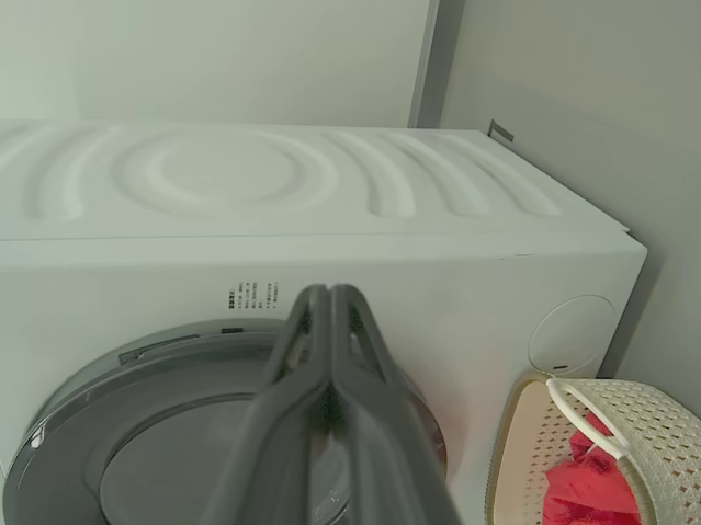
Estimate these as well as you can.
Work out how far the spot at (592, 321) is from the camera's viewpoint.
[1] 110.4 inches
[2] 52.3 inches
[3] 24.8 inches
[3]
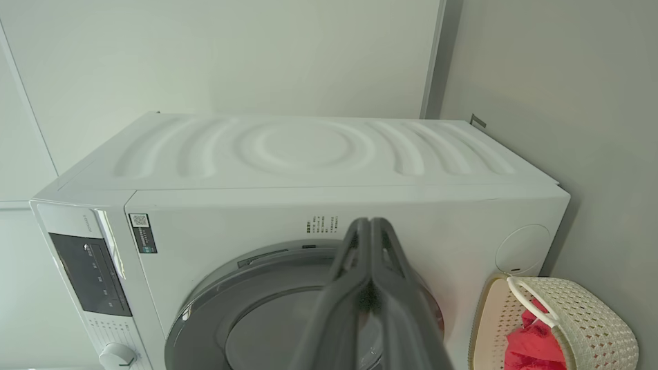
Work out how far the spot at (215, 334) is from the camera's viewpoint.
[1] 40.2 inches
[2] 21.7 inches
[2]
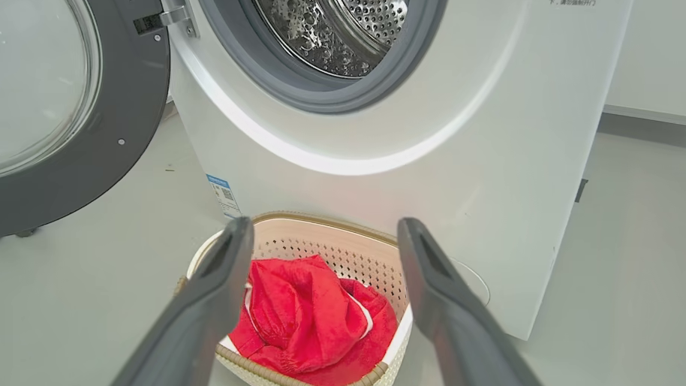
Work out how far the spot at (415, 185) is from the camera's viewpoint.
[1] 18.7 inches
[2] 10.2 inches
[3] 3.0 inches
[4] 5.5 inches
[1]
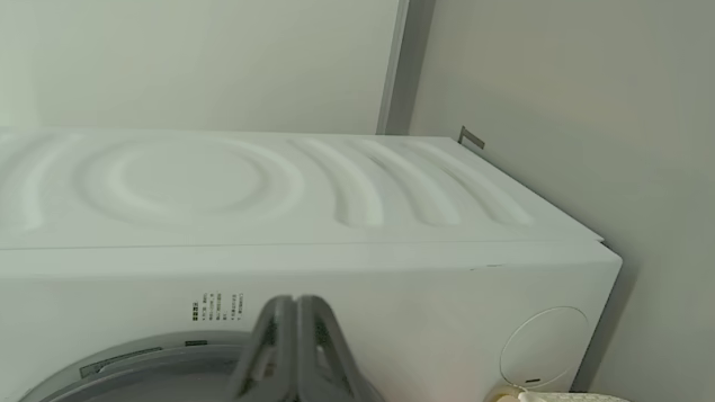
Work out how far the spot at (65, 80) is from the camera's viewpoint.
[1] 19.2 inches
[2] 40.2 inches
[2]
